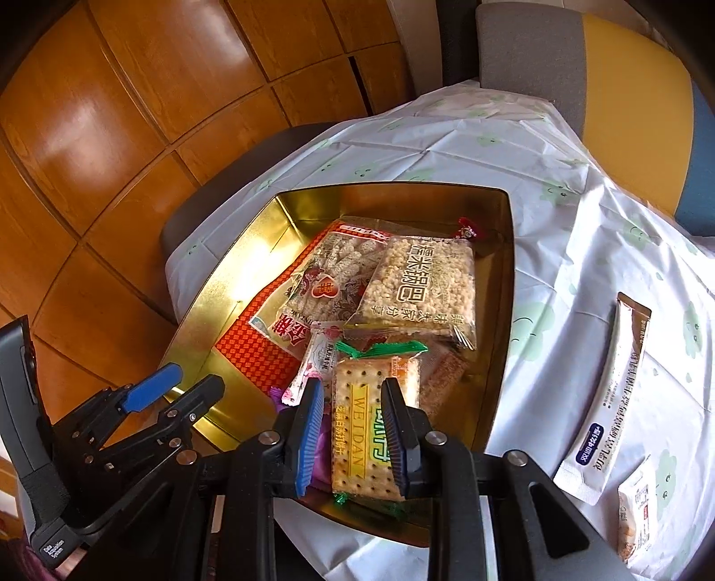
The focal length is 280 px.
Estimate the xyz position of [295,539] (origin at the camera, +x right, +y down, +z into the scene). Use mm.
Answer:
(-43, 176, 155)

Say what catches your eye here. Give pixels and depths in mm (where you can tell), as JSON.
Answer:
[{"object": "Weidan cracker pack", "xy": [373, 420], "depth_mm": 145}, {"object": "tablecloth", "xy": [559, 250], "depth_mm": 201}, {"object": "long milk-powder stick", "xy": [612, 385]}, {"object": "small packet", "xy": [637, 510]}, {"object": "rose-print sachet", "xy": [313, 367], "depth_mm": 187}]

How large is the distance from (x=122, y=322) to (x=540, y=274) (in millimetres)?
1068

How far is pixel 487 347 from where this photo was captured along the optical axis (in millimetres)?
188

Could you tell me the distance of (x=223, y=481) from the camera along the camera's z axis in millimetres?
63

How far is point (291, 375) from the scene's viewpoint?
0.220 meters

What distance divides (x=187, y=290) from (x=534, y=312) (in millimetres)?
440

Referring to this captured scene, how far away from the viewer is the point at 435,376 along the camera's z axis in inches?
6.25

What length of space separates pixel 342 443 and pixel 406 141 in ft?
1.495

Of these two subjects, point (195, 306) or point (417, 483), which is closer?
point (417, 483)

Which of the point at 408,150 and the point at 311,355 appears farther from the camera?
the point at 408,150

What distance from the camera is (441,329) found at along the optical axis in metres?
0.156

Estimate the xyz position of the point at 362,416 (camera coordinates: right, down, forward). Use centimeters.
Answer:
(0.6, 5.9, 14.9)

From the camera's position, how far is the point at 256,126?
71.6 centimetres

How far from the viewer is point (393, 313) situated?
16.6 centimetres

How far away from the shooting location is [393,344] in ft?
0.531

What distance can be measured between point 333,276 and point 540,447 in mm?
224

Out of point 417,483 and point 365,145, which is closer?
point 417,483
